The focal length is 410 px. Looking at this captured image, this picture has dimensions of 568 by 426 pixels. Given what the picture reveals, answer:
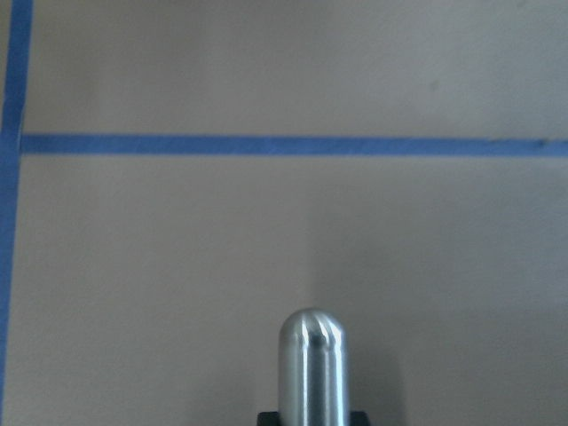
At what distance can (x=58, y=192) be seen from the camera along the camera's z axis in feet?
0.61

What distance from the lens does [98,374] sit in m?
0.18

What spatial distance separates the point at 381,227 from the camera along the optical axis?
202 millimetres

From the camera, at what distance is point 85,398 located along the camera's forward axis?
0.580 ft

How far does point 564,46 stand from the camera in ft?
0.74

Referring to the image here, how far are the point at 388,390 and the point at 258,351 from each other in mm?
64

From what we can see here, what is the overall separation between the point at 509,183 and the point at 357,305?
0.336 feet

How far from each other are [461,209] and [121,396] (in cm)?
18.2

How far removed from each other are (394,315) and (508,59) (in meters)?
0.15

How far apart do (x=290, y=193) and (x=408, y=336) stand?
0.09 m

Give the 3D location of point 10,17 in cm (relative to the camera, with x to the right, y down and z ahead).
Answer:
(-13.1, -9.4, 19.5)

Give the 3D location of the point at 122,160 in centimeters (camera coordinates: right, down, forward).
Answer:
(-7.5, -2.6, 19.3)

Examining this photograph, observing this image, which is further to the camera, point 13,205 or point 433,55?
point 433,55

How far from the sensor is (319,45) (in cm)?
21.0

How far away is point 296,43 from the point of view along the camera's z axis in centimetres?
20.9

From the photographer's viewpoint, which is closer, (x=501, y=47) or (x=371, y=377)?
(x=371, y=377)

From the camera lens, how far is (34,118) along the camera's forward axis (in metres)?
0.19

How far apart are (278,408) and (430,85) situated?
175 mm

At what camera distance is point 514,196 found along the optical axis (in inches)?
8.36

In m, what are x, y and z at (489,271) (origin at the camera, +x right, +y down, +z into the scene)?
(0.102, 0.028, 0.206)
